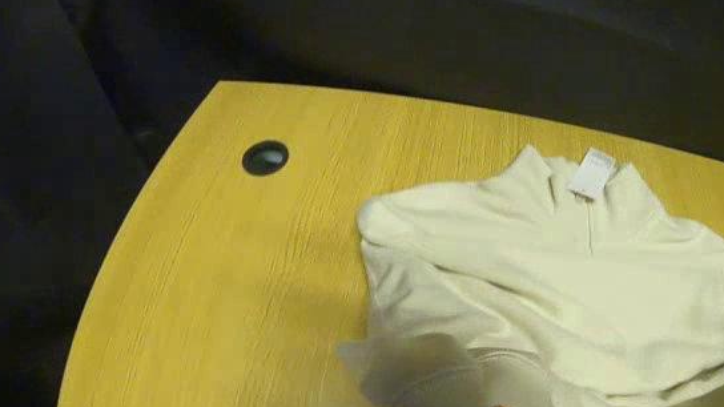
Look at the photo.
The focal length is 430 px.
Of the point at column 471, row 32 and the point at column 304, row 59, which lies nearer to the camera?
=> The point at column 471, row 32
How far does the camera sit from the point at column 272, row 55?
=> 44.6cm
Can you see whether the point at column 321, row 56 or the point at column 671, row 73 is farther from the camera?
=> The point at column 321, row 56
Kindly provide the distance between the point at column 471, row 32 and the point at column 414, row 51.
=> 6.2cm
